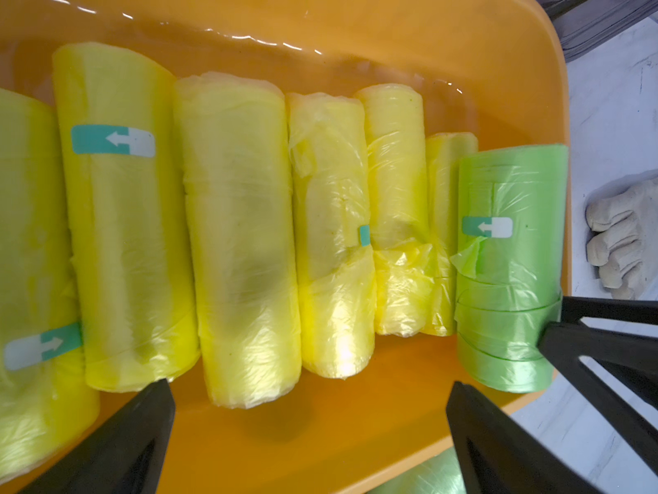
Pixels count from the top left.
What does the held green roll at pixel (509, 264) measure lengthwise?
Estimated 0.127 metres.
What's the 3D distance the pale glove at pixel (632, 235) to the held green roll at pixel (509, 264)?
0.367 metres or so.
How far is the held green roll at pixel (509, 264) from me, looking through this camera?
0.149 metres.
